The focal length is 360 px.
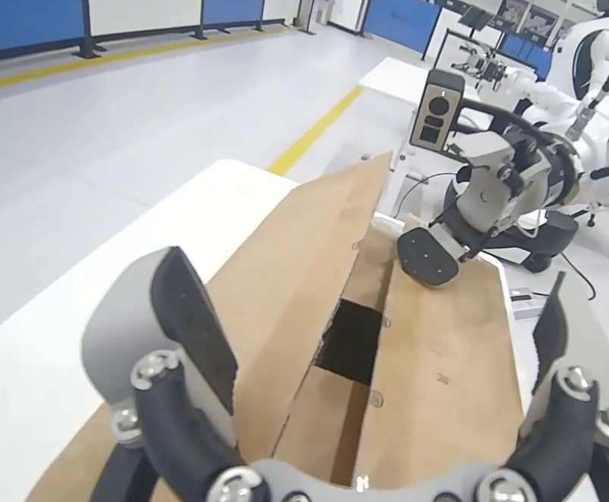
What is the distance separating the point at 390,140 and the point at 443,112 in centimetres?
272.2

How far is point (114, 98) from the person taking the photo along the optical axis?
7.555 feet

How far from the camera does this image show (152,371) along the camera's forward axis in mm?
81

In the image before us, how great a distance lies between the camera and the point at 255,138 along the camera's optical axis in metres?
2.332

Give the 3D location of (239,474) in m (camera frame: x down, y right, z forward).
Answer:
(0.038, -0.011, 0.063)

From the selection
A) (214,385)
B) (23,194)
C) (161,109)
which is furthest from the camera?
(161,109)

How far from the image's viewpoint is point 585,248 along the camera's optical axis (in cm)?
220.3

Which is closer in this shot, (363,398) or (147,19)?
(363,398)

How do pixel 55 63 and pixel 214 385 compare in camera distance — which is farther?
pixel 55 63

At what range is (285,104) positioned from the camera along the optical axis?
2.907 m

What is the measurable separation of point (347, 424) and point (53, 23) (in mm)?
3042

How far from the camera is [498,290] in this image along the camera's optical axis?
0.325m

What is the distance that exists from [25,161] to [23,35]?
44.58 inches

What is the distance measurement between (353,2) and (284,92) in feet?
9.978

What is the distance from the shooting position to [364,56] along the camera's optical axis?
4.762 m

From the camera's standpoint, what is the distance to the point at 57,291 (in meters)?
0.435

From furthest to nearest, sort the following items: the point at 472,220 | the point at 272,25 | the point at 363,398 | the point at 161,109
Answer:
1. the point at 272,25
2. the point at 161,109
3. the point at 472,220
4. the point at 363,398

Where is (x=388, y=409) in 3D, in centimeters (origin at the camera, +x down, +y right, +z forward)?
(9.8, 5.1, 21.4)

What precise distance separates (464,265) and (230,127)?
2248 millimetres

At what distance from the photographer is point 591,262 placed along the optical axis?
2083 mm

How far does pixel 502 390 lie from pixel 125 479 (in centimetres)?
24.2

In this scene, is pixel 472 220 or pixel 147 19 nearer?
pixel 472 220

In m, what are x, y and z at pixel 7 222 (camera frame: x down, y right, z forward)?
(-0.097, -1.007, 1.377)
